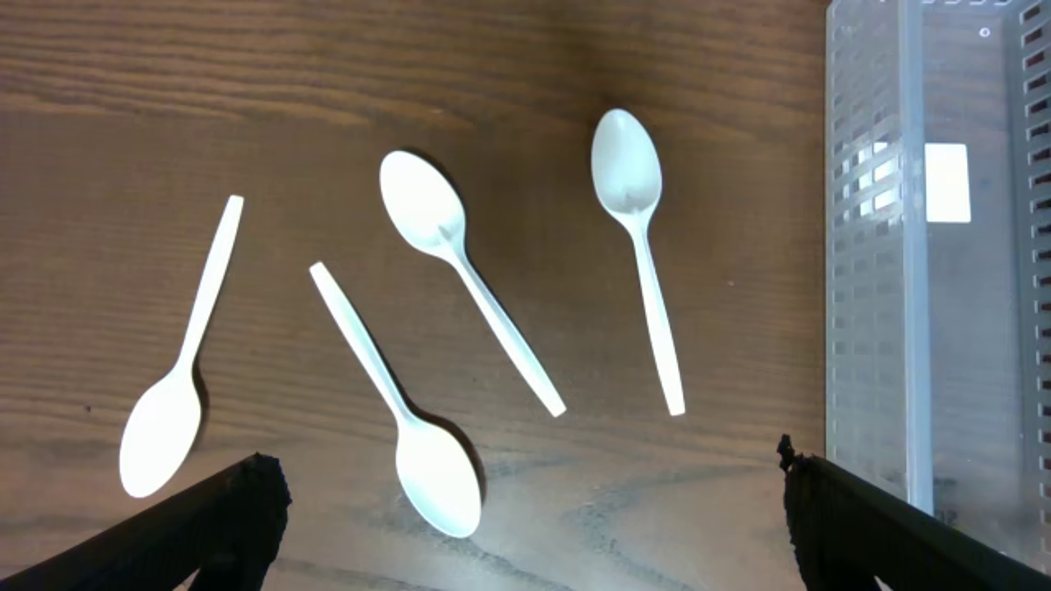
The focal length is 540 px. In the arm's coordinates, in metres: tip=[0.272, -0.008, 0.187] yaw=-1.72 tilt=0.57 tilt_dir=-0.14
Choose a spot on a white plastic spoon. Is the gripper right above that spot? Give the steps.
White plastic spoon: at (626, 164)
Where the gripper would land: (531, 400)
Offset right in the image ~ 0.051 m
Offset up in the image ~ 0.129 m
Image right, in the arm's axes = (cos(yaw), sin(yaw)) = (cos(-1.72), sin(-1.72)) = (-0.149, -0.989)
Image up, in the arm's axes = (-sin(yaw), cos(yaw)) = (0.989, -0.149)
Move = offset right * image right + offset up * image up = 0.051 * (-0.149, -0.989) + 0.129 * (0.989, -0.149) = (0.120, -0.070) m
Target = tip + move = (0.272, -0.008) + (0.120, -0.070) = (0.392, -0.078) m
Distance to move = sqrt(0.120**2 + (-0.070)**2) = 0.139 m
Lined up (within 0.02 m)? 0.139 >= 0.02, so no
